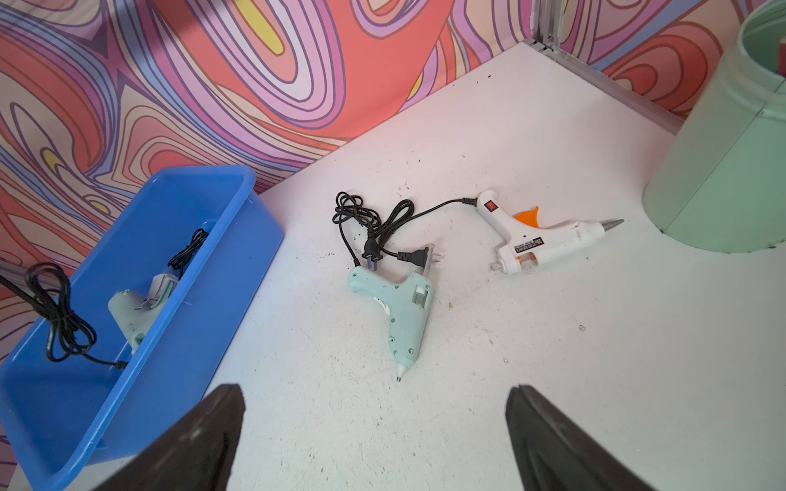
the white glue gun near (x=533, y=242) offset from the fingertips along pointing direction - 21.6 centimeters
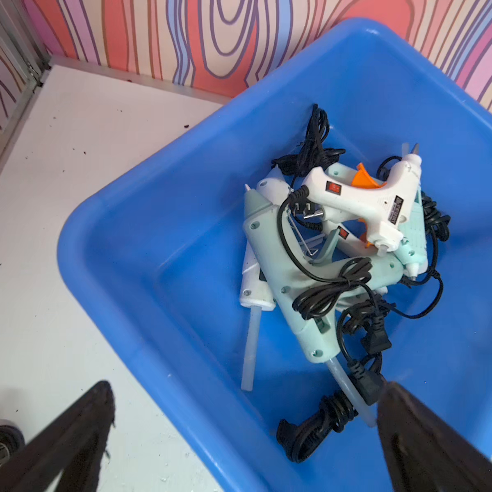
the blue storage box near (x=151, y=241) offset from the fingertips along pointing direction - 17.7 centimeters
